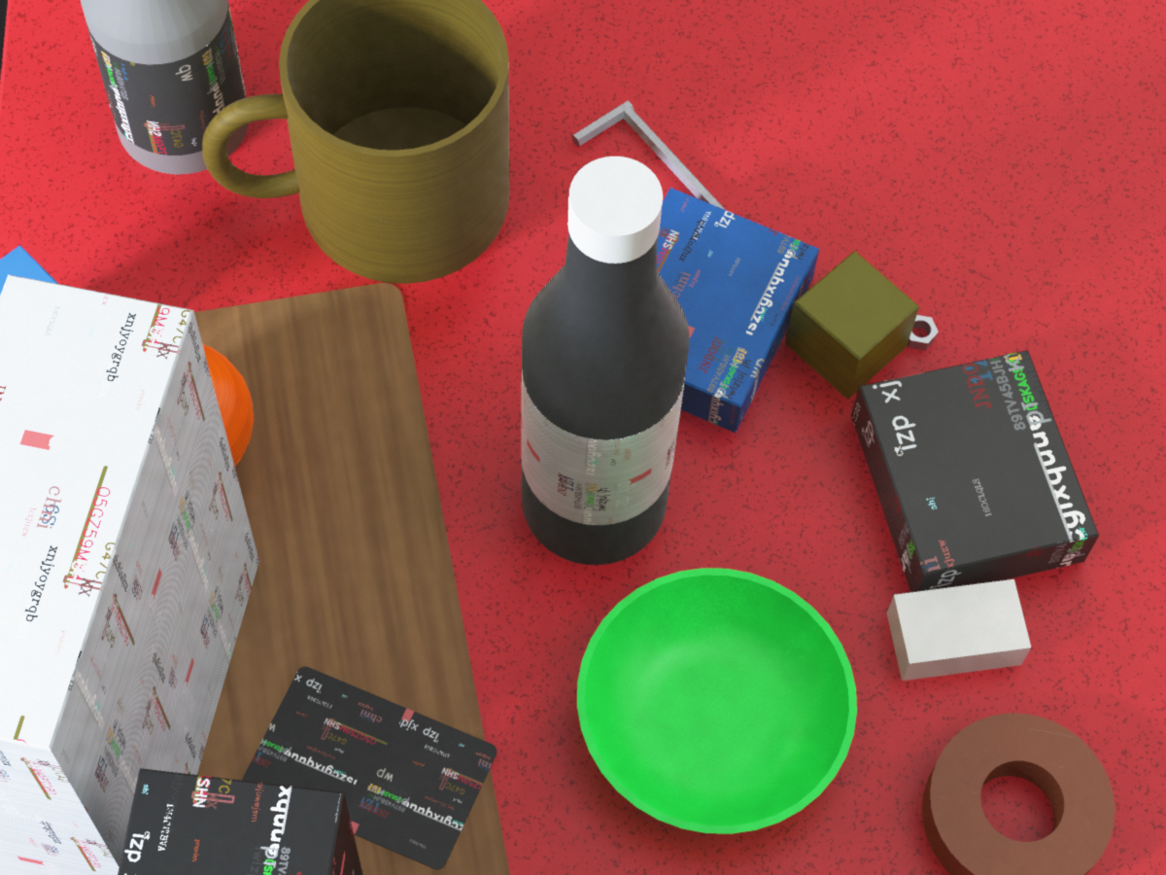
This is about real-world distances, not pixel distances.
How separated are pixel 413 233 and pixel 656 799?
0.26m

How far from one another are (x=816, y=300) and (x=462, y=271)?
6.14 inches

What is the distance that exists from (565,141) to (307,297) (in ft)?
0.45

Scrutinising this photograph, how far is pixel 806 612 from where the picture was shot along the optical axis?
0.88 meters

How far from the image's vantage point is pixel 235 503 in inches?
33.21

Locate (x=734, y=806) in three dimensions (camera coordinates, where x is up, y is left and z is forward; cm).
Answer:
(-14.1, -5.8, 86.0)

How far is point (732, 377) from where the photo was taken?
36.43 inches

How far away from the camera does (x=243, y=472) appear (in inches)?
36.50

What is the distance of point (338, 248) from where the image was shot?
3.150ft

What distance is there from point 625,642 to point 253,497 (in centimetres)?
16.7

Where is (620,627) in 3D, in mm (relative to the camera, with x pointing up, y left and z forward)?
(-74, -15, 879)

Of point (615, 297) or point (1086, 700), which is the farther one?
point (1086, 700)

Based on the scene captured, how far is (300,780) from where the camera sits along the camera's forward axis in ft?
2.85

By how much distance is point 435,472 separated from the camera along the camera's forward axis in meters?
0.93

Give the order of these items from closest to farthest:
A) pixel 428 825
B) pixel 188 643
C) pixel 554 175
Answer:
pixel 188 643 < pixel 428 825 < pixel 554 175

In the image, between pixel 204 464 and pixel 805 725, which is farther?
pixel 805 725

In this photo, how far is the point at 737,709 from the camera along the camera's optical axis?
88.4 centimetres
